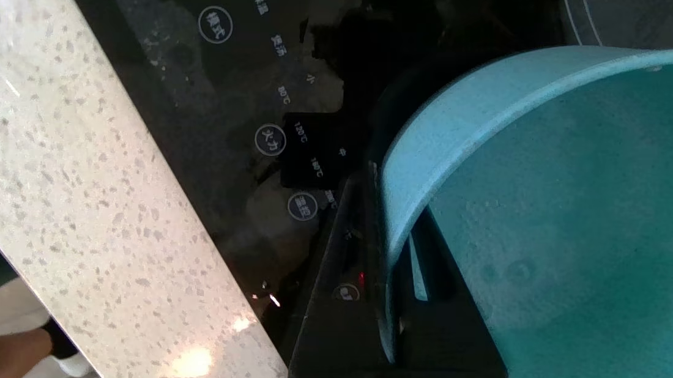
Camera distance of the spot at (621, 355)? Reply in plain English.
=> The image puts the spot at (621, 355) at a depth of 15.9 centimeters.
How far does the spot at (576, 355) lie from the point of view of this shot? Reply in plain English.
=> The camera's distance to the spot at (576, 355) comes out to 16.7 centimeters.
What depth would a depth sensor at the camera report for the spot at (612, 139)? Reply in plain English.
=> The estimated depth of the spot at (612, 139) from the camera is 15.5 centimeters.
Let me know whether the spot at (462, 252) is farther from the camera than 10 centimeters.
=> yes
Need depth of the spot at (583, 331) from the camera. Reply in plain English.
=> Judging by eye, the spot at (583, 331) is 17.0 centimeters from the camera.
